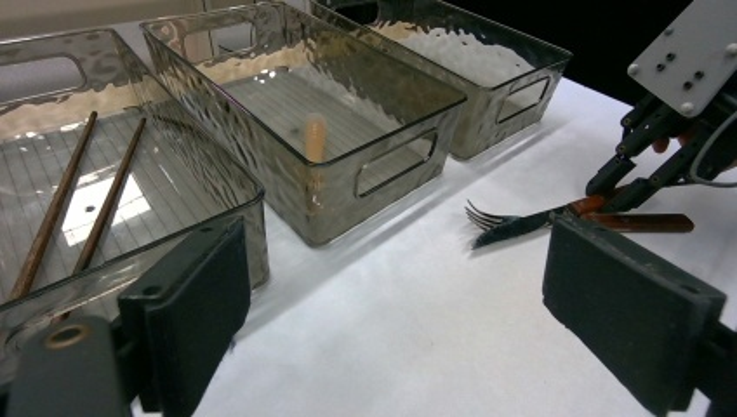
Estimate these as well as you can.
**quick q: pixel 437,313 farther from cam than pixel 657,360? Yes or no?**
yes

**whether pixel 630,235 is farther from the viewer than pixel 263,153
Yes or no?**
yes

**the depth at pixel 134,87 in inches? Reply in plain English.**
The scene depth at pixel 134,87 is 13.8 in.

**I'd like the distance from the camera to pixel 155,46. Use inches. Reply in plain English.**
From the lens, pixel 155,46 is about 12.9 in away.

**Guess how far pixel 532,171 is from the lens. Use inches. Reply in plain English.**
Pixel 532,171 is at a depth of 14.3 in.

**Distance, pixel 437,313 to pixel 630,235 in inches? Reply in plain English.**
The segment joining pixel 437,313 and pixel 630,235 has a length of 7.6 in.

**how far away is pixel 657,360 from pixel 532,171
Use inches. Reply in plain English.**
Measured point to point, pixel 532,171 and pixel 657,360 are 12.7 in apart.

